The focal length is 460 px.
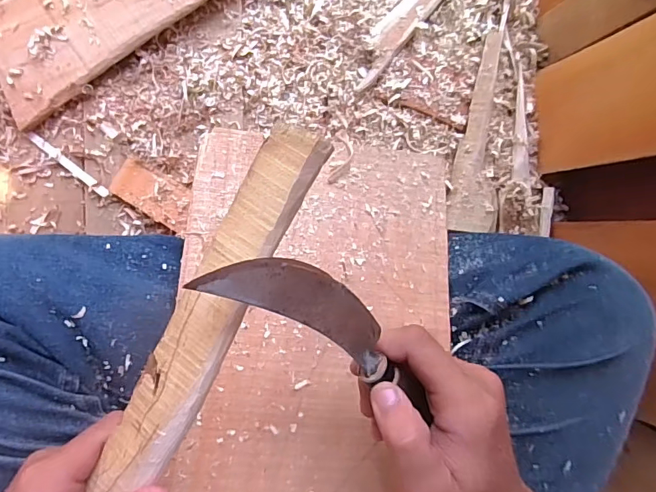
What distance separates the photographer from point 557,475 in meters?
0.357

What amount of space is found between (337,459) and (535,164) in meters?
0.393

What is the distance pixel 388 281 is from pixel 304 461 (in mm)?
135

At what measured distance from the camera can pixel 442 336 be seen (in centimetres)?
35.1

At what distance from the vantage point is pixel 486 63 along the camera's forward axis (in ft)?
1.677

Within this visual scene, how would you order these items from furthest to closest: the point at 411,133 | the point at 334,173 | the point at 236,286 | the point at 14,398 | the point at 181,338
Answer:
the point at 411,133 > the point at 334,173 > the point at 14,398 > the point at 181,338 > the point at 236,286

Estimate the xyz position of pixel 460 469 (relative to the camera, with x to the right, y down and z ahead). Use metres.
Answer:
(0.058, 0.099, 0.219)

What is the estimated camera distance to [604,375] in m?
0.351

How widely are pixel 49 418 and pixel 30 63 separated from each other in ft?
1.221

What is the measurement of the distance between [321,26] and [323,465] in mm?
434

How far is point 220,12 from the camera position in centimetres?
48.1

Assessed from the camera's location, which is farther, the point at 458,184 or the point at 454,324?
the point at 458,184

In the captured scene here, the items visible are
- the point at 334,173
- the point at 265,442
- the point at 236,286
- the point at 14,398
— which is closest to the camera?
the point at 236,286

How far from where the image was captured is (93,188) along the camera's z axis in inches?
18.21

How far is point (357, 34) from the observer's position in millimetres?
505

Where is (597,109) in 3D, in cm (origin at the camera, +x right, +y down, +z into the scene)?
(24.6, -12.7, 44.4)

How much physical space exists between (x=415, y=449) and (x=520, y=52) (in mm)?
475

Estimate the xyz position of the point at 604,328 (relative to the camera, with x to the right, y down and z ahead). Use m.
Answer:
(0.192, 0.057, 0.351)

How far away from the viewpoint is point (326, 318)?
0.658 ft

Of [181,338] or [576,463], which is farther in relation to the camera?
[576,463]

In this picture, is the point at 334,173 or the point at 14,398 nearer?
the point at 14,398

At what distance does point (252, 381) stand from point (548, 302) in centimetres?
22.0

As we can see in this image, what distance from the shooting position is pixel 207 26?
48.2cm
